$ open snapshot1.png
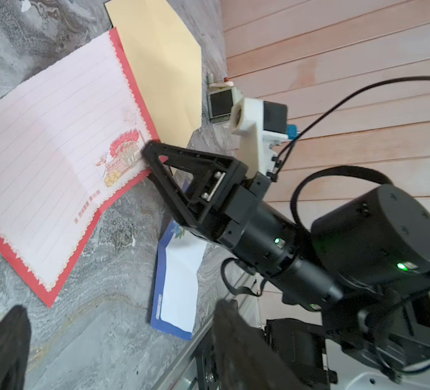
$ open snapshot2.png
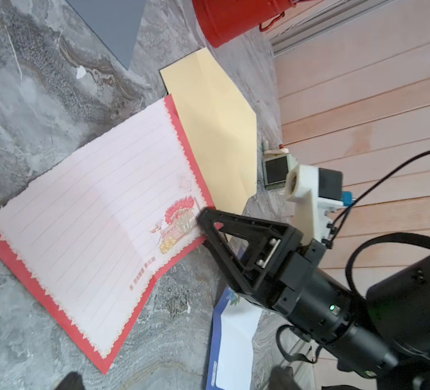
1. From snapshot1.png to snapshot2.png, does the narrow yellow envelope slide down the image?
yes
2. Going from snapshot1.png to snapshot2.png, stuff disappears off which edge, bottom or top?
bottom
